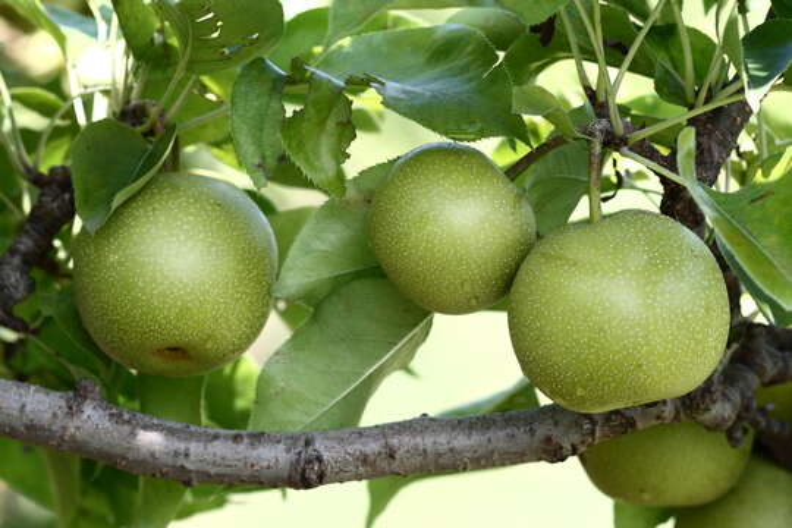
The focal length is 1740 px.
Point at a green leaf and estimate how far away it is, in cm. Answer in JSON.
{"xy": [433, 78], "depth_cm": 62.8}
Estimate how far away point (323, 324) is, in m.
0.665
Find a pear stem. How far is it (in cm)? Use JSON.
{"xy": [594, 175], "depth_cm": 61.0}
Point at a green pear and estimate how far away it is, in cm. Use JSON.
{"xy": [618, 311], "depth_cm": 57.8}
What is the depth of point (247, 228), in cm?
66.0
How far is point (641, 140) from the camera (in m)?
0.625
